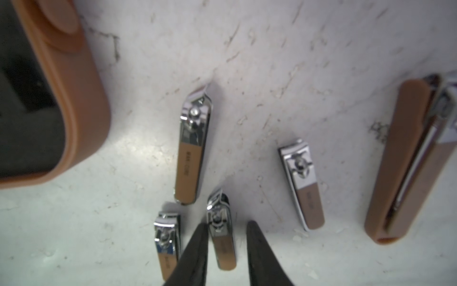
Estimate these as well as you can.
To stack the small clipper near 295,156 on top of the bronze-and-silver metal nail clipper near 197,105, which way across the picture must the small clipper near 295,156 be moved, right or left? left
Suppose you stand behind the camera facing the same way. Which shoulder, right or left, is the brown case near 48,18 farther from? right
From the camera's view, which side of the bronze-and-silver metal nail clipper near 197,105 faces away from the small clipper near 295,156, right or left, so a sideways reach there won't hit the small clipper near 295,156? left
For a narrow frame that holds only half the photo, left or right, which half should go in so the part of the brown case near 48,18 is included? left
If you scatter-plot the objects' pixel coordinates on matplotlib's default y-up axes without inverting them, which of the bronze-and-silver metal nail clipper near 197,105 or the small clipper near 295,156 is plotted higher? the small clipper
